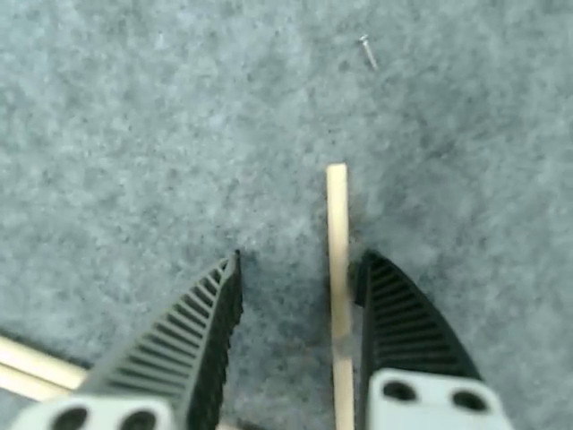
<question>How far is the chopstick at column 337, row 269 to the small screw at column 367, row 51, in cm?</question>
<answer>about 7.1 cm</answer>
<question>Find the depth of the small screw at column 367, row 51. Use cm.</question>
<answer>about 12.8 cm</answer>
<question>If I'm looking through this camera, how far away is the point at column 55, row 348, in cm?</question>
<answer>about 15.1 cm</answer>
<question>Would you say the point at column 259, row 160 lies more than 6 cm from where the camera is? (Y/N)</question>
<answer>Y</answer>
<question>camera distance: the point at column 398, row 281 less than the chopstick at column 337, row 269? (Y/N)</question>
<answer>Y</answer>
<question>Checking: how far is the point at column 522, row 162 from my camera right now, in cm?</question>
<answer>about 13.9 cm</answer>
